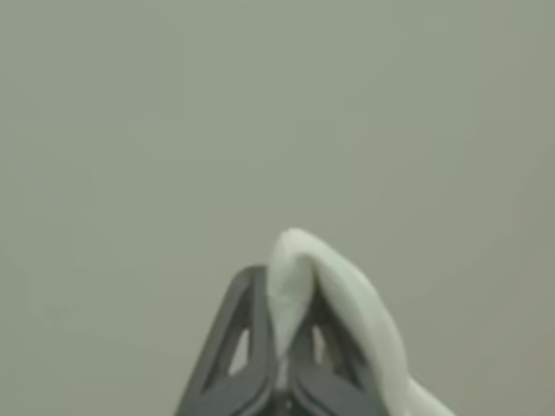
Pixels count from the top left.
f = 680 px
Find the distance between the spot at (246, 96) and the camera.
30.9 centimeters
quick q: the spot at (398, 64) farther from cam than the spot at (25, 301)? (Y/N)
Y
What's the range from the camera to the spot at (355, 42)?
35.0 centimeters
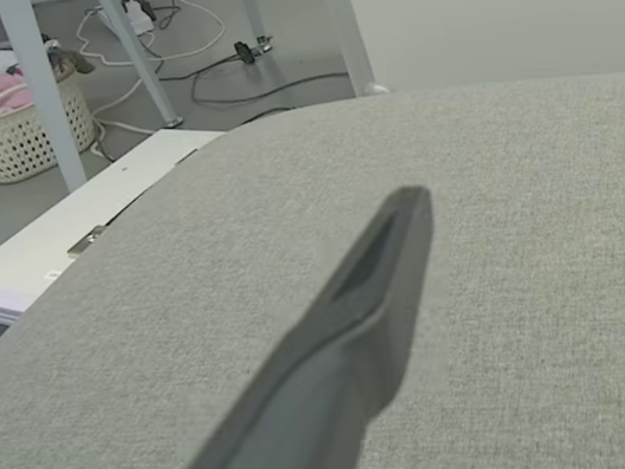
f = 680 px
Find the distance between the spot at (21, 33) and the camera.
110.8 centimeters
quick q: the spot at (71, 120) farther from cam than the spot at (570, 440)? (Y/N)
Y
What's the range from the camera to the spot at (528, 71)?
67.9 centimeters
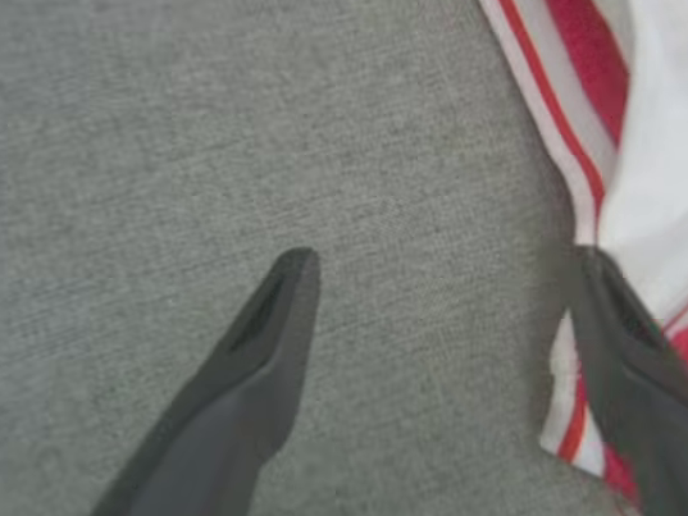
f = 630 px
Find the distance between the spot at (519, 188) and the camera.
14.5 centimeters
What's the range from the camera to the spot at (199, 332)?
14.3 centimeters
